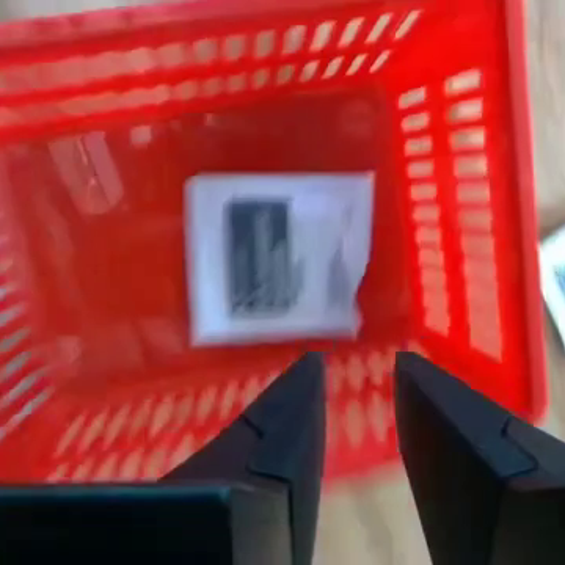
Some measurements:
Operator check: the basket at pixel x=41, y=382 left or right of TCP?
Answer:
Left.
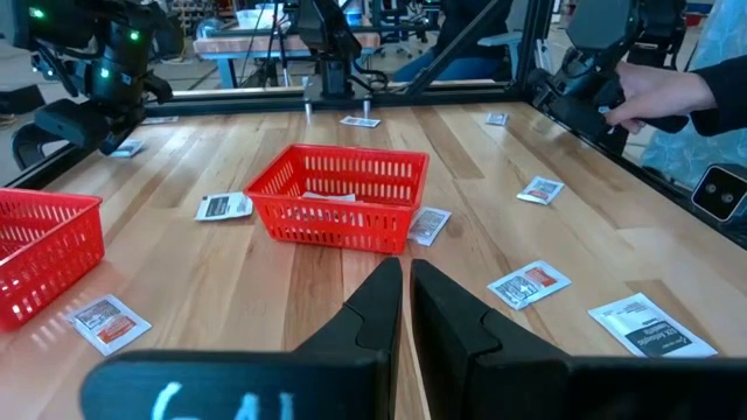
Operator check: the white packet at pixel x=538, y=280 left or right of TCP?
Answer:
Right.
